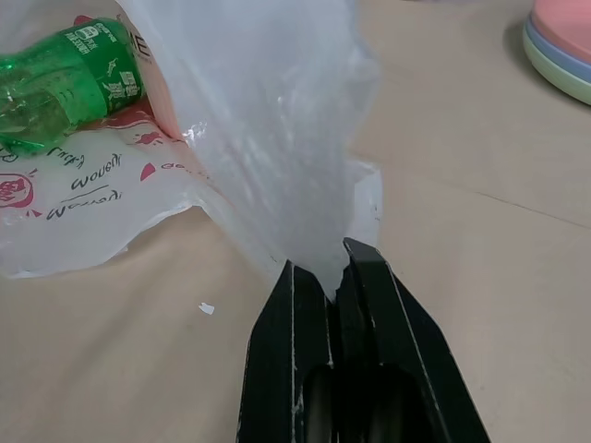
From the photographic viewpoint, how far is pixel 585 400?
169 millimetres

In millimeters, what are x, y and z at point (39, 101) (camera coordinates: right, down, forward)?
(-149, -71, 214)

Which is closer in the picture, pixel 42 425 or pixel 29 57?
pixel 42 425

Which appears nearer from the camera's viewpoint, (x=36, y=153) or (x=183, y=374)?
(x=183, y=374)

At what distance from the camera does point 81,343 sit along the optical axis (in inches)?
6.72

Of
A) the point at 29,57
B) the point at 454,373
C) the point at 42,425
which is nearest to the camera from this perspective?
the point at 454,373

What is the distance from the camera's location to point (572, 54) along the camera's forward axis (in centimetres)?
29.3

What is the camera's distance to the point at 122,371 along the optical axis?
6.47 inches

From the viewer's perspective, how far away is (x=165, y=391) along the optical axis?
6.30 inches

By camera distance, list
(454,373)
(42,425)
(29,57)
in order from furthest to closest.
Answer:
(29,57) → (42,425) → (454,373)

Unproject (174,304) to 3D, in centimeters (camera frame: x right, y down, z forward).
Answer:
(-5.8, 4.2, 18.5)

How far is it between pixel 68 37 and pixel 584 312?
0.343 m

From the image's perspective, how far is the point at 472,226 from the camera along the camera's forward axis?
0.745 feet

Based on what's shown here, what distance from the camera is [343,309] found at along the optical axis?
0.066 meters

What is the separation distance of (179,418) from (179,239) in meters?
0.092

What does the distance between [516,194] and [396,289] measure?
0.742ft

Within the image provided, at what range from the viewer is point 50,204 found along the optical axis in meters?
0.213

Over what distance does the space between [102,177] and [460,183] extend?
234 mm

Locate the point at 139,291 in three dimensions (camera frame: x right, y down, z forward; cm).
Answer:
(-7.7, 3.6, 18.8)

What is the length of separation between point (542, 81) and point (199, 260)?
1.142 feet

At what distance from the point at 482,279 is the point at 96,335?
0.675 ft

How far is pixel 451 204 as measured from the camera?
0.776 feet
